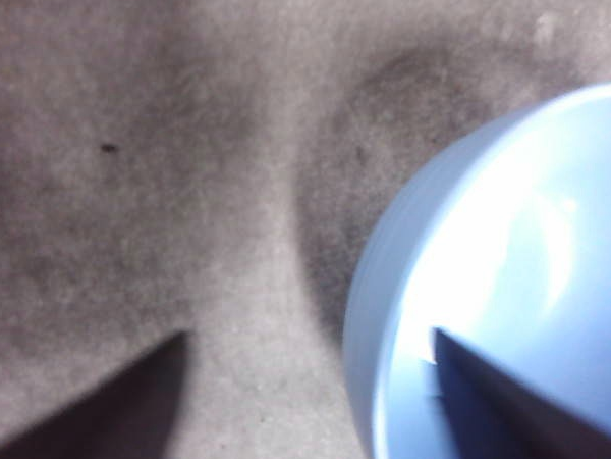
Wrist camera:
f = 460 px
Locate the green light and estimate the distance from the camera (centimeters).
Not in frame
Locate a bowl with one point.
x=506, y=239
